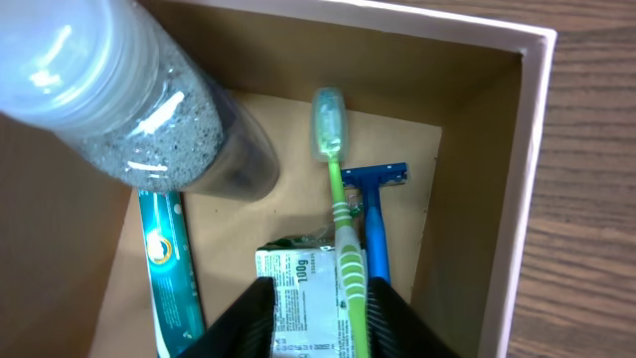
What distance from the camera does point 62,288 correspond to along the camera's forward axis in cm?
16.5

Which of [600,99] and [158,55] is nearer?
[158,55]

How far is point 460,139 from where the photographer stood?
150mm

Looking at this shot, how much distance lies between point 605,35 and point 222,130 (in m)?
0.227

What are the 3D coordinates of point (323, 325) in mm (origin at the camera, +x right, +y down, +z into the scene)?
(4, 72, 156)

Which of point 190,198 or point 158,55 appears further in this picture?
point 190,198

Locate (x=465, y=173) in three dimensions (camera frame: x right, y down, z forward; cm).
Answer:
(6.3, -0.2, 13.4)

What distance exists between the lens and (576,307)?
17.4 centimetres

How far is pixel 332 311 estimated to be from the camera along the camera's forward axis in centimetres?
15.6

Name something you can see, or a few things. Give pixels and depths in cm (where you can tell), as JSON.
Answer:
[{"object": "clear bottle", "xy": [139, 98]}, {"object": "green toothbrush", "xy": [338, 199], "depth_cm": 16.6}, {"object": "white-and-green packet", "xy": [303, 299], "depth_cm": 15.8}, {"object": "container", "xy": [532, 149], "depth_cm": 8.7}, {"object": "blue razor", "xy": [376, 214], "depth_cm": 17.0}, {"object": "teal toothpaste tube", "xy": [169, 259], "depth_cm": 18.1}]

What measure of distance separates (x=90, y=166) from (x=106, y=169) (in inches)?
3.48

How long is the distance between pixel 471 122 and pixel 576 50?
11.4cm

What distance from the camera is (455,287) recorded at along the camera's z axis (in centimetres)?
11.9

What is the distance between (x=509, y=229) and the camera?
88 mm

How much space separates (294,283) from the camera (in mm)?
160

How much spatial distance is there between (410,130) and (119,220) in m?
0.187

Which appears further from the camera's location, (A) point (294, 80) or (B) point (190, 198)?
(B) point (190, 198)

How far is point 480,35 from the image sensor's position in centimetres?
9.6
